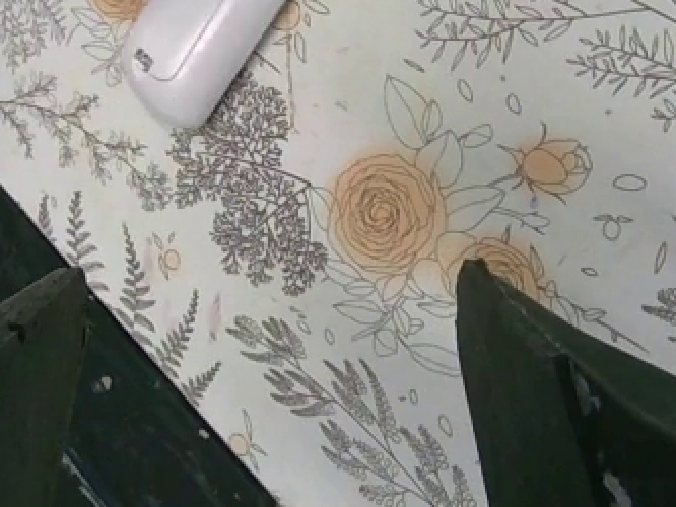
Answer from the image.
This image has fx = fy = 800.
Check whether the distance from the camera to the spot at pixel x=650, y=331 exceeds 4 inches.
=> Yep
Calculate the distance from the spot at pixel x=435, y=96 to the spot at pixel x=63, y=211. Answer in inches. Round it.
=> It comes to 7 inches.
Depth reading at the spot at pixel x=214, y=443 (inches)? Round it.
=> 12 inches from the camera.
